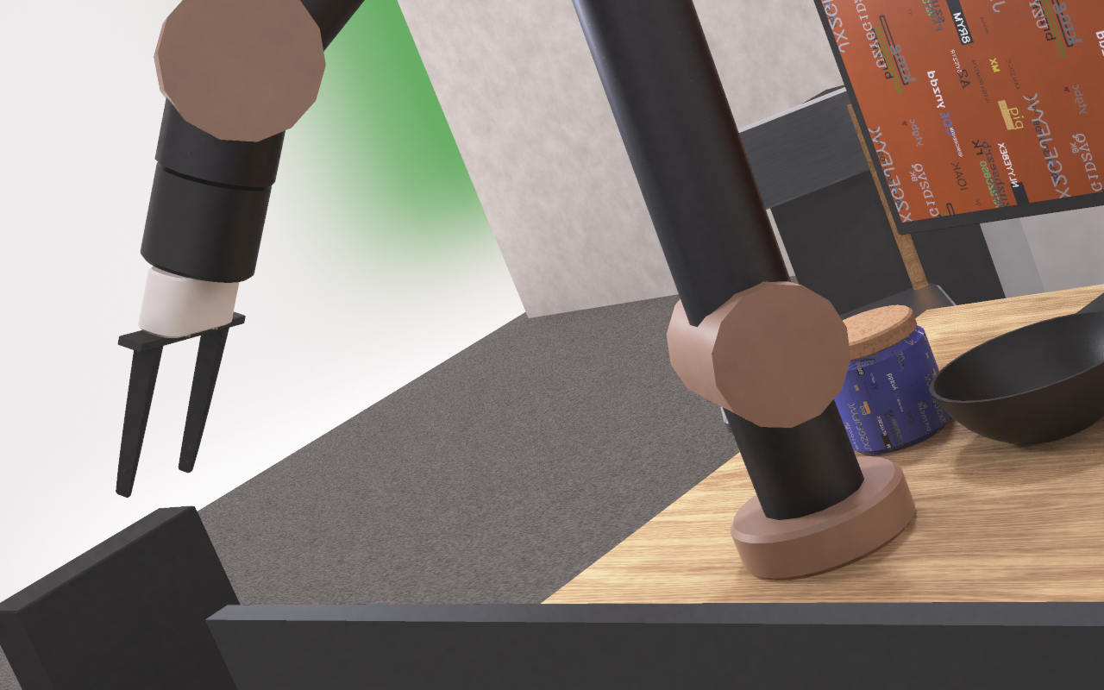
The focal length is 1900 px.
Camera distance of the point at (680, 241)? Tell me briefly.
128 centimetres, roughly.

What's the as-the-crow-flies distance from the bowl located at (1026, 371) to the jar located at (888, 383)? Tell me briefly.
roughly 11 centimetres

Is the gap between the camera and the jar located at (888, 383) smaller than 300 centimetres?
Yes.

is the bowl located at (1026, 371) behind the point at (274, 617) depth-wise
Yes.

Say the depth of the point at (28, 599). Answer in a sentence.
Its depth is about 380 centimetres.

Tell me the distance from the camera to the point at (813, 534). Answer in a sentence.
It's about 128 centimetres away.

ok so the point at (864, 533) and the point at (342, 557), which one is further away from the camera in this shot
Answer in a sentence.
The point at (342, 557) is further.

